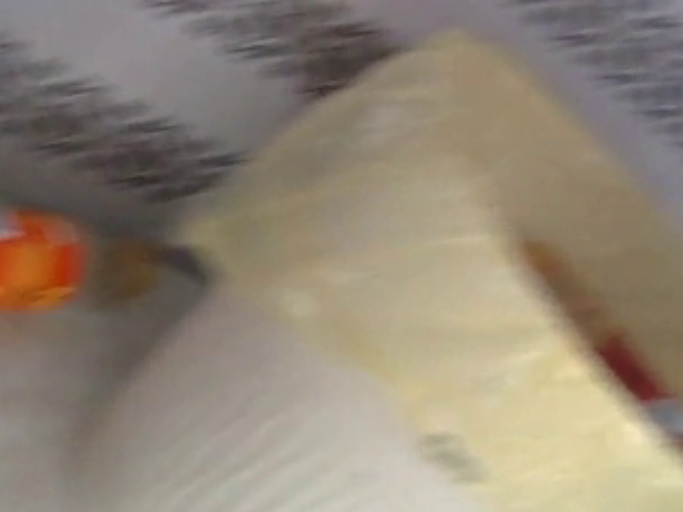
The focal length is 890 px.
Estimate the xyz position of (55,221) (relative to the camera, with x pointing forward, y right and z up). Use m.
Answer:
(0.518, -0.168, 0.021)

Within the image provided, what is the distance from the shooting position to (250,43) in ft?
1.81

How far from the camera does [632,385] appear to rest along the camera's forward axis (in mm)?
439

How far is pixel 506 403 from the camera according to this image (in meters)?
0.31

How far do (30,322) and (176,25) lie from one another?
20.0 centimetres

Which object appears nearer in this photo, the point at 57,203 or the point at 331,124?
the point at 331,124

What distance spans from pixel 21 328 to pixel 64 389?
1.76 inches

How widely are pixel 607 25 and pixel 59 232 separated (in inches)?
15.23

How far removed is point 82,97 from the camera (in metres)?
0.55

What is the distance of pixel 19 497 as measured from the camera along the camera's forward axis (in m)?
0.46

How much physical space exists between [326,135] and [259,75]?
0.798 ft

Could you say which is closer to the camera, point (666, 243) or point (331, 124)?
point (331, 124)

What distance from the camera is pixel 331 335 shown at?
0.33 meters

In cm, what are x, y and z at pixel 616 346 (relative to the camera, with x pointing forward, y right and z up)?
(45.7, 14.2, -4.7)

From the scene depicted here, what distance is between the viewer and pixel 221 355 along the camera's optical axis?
406 millimetres

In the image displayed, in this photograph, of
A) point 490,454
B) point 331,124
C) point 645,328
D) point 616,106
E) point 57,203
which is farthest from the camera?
point 616,106

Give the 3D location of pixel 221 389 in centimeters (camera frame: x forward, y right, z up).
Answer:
(40.0, -5.4, -6.0)

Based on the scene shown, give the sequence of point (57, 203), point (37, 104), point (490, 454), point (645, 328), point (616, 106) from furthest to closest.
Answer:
point (616, 106) → point (57, 203) → point (37, 104) → point (645, 328) → point (490, 454)

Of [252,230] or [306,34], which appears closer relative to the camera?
[252,230]

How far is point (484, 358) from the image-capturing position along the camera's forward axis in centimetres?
31.0

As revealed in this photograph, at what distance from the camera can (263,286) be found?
1.114 ft

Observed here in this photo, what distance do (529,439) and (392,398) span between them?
0.05m

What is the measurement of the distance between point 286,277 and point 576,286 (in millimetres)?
211
